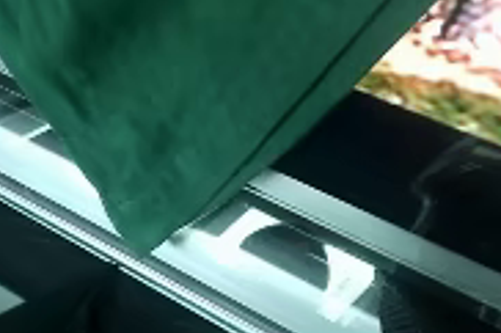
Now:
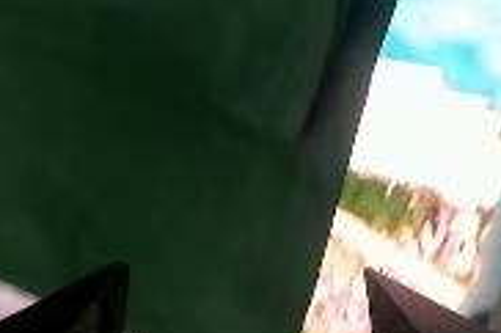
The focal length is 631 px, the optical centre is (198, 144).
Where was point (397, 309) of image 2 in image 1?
on the gripper
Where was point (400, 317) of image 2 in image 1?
on the gripper
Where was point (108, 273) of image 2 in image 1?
on the gripper
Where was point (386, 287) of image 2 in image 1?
on the gripper
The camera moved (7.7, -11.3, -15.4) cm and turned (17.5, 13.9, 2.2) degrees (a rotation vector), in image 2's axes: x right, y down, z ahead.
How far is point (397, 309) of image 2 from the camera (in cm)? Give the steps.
In image 1: it moves with the camera, so can't triangulate
Depth ≈ 13.5 cm
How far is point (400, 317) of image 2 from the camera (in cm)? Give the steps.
In image 1: it moves with the camera, so can't triangulate
Depth ≈ 13.4 cm
